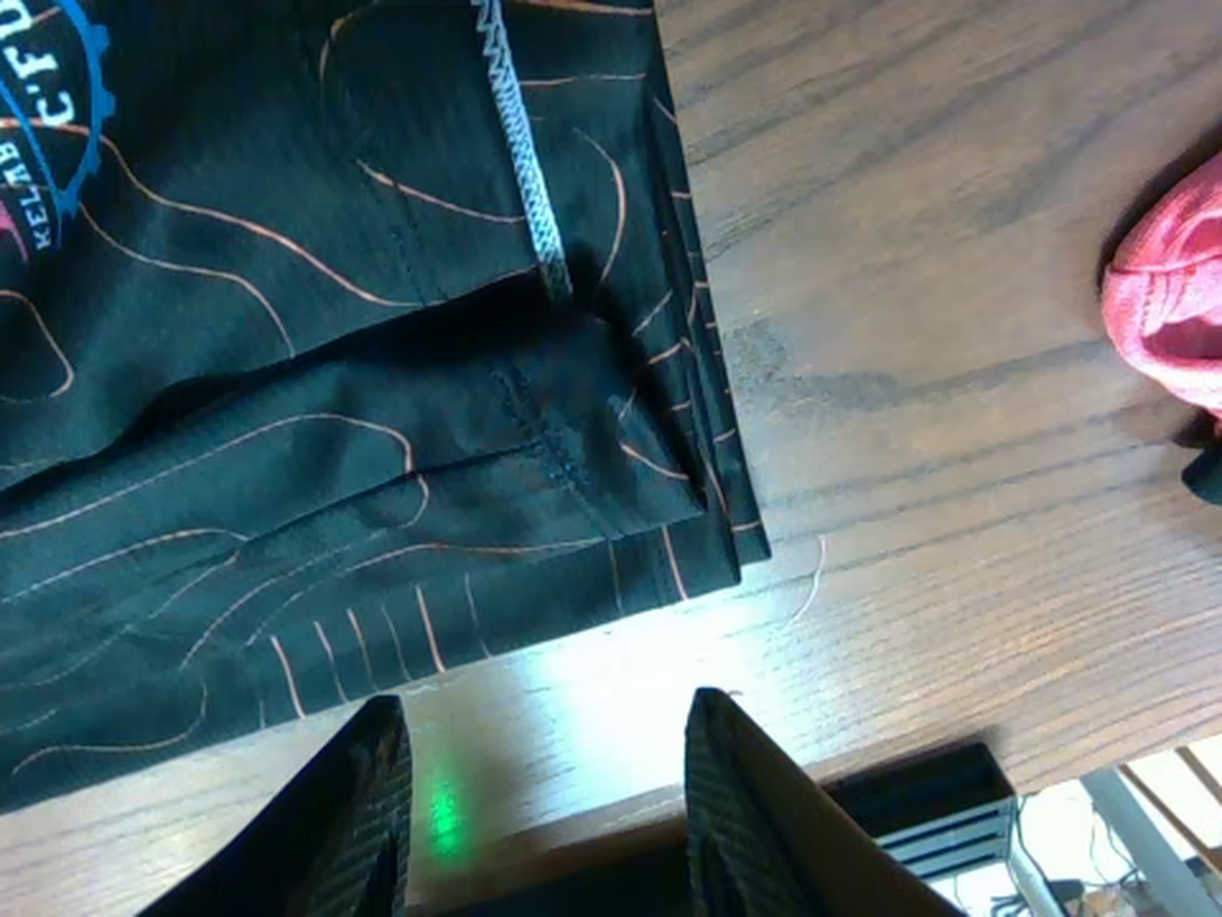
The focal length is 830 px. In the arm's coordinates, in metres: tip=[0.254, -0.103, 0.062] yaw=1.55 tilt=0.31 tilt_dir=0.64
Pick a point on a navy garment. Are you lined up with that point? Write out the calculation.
Navy garment: at (202, 459)
Where the gripper would land: (477, 450)
Error right in the image ~ -0.045 m
Error up in the image ~ 0.001 m
Image right, in the arm's axes = (cos(yaw), sin(yaw)) = (cos(1.55), sin(1.55)) = (0.021, 1.000)
Image up, in the arm's axes = (-sin(yaw), cos(yaw)) = (-1.000, 0.021)
Move = error right * image right + error up * image up = -0.045 * (0.021, 1.000) + 0.001 * (-1.000, 0.021) = (-0.002, -0.045) m
Goal = tip + move = (0.254, -0.103) + (-0.002, -0.045) = (0.252, -0.148) m
Distance to move = sqrt((-0.002)**2 + (-0.045)**2) = 0.045 m
Lined up (within 0.02 m)? 0.045 >= 0.02, so no
